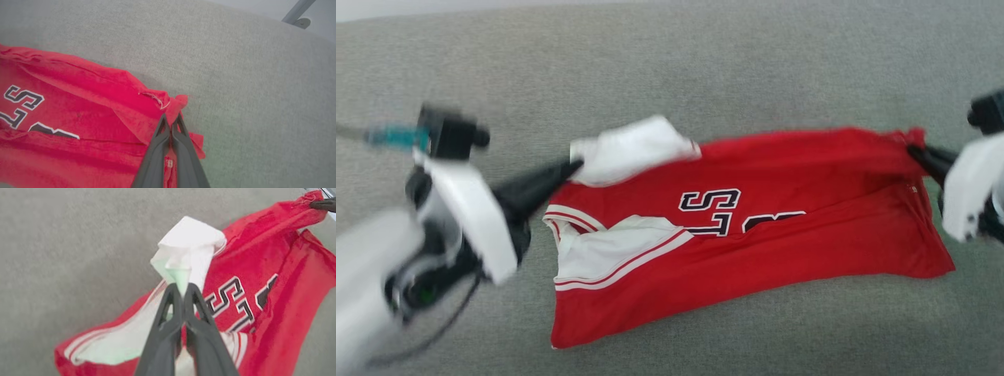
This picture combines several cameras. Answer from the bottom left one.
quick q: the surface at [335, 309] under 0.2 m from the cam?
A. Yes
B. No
B. No
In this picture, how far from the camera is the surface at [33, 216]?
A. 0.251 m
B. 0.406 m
A. 0.251 m
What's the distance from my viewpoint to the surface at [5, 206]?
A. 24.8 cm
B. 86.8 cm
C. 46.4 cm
A. 24.8 cm
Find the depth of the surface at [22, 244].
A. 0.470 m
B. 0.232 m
B. 0.232 m
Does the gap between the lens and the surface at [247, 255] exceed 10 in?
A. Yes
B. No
A. Yes
